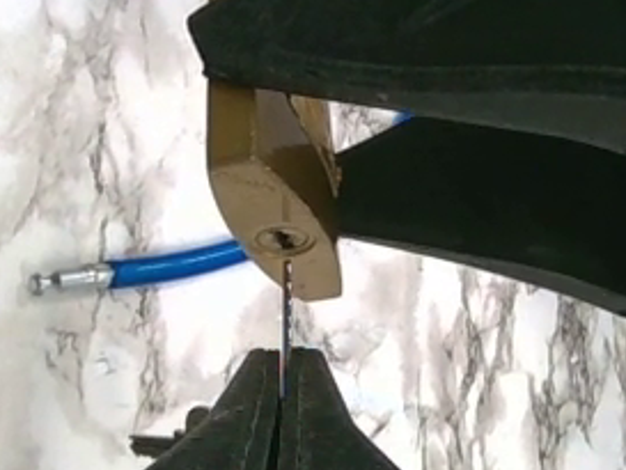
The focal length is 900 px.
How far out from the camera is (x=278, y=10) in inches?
5.83

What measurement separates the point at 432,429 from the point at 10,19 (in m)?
0.291

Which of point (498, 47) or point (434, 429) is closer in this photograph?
point (498, 47)

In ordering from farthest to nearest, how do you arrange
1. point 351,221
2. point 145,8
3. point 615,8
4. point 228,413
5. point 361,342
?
point 361,342
point 145,8
point 351,221
point 615,8
point 228,413

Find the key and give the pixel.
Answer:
(287,315)

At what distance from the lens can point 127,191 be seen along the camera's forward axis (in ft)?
1.278

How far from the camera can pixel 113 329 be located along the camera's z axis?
0.377m

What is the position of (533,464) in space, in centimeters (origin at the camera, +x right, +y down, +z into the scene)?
(13.0, 13.5, 52.7)

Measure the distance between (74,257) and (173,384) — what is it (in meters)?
0.069

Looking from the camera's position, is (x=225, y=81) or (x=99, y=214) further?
(x=99, y=214)

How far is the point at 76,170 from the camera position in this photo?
37.7cm

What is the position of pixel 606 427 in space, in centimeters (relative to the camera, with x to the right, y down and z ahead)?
(18.9, 12.4, 57.6)

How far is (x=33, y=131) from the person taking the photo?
0.367 m

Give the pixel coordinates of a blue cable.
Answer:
[147, 262]

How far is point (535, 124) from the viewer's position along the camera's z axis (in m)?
0.131

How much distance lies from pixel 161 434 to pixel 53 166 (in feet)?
0.398

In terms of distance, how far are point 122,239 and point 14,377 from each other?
0.073 metres

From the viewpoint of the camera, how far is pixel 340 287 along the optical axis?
0.612ft

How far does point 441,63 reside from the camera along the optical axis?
13.6cm

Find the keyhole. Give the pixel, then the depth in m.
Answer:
[285,246], 0.172 m
